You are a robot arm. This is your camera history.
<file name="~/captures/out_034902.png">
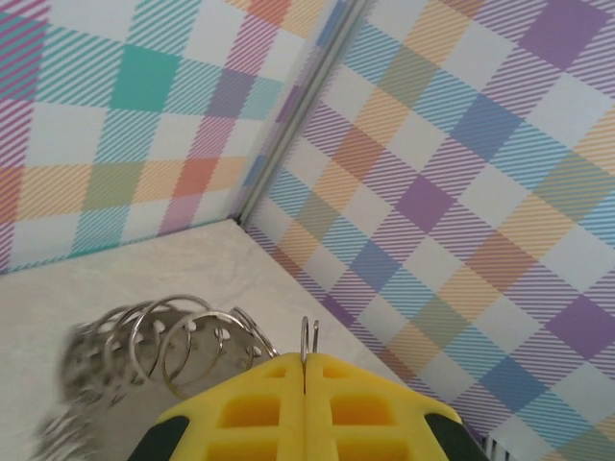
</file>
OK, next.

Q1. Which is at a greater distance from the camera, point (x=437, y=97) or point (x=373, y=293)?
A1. point (x=373, y=293)

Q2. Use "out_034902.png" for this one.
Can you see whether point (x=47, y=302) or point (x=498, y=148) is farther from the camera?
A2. point (x=498, y=148)

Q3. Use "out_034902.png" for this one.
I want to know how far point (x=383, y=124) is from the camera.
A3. ~762 millimetres

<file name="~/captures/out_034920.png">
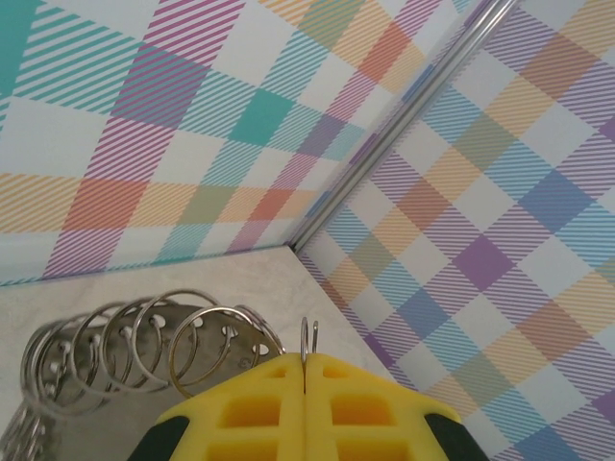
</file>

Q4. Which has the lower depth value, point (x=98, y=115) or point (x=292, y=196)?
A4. point (x=98, y=115)

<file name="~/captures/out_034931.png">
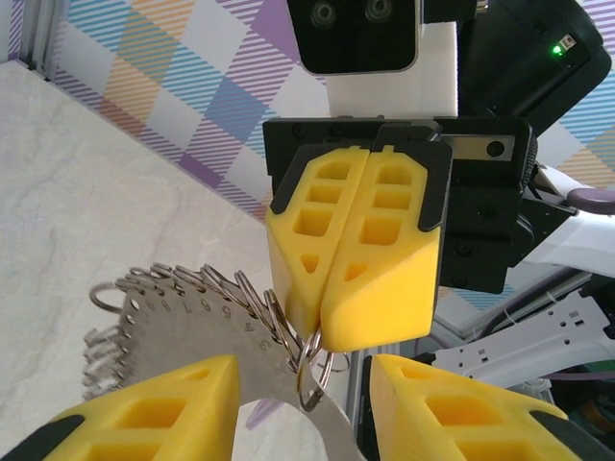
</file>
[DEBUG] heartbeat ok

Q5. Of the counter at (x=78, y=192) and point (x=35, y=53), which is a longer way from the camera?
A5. point (x=35, y=53)

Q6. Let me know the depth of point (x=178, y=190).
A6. ~635 millimetres

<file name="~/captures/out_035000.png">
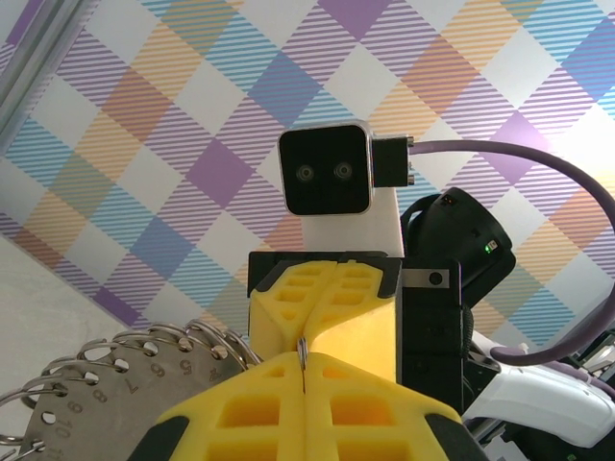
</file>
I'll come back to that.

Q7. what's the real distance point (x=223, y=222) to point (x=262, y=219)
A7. ~70 millimetres

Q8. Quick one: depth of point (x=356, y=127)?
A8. ~163 millimetres

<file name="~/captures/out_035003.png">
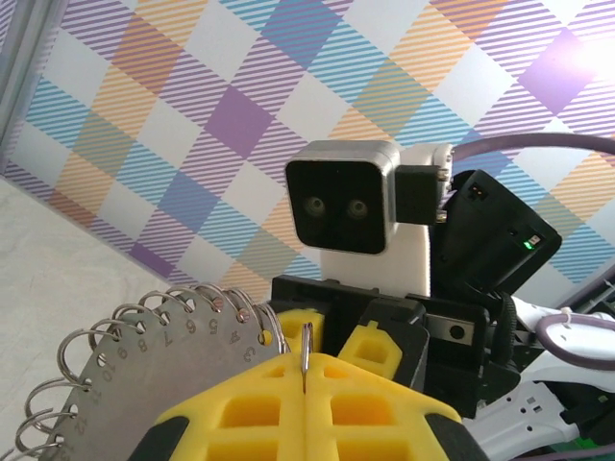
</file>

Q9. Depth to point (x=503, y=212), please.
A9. ~202 millimetres

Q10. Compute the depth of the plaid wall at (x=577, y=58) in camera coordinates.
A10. ~546 millimetres

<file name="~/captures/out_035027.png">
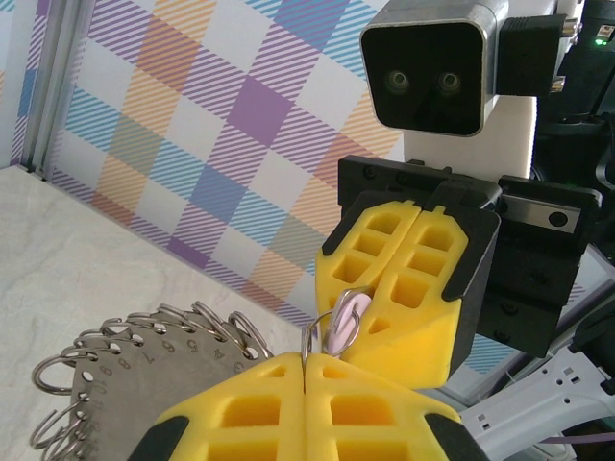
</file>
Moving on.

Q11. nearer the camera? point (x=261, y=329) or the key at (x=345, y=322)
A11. the key at (x=345, y=322)

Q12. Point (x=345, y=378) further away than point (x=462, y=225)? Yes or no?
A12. no

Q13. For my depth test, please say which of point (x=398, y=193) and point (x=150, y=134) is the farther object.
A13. point (x=150, y=134)

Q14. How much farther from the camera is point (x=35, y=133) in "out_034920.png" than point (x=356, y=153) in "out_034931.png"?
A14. 240 millimetres

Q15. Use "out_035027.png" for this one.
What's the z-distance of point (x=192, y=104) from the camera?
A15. ~646 millimetres

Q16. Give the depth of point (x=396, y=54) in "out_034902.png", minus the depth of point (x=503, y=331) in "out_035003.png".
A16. 491 millimetres

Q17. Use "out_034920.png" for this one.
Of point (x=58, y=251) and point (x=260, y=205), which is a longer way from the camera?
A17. point (x=260, y=205)

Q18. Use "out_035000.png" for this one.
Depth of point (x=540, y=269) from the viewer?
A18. ~674 millimetres

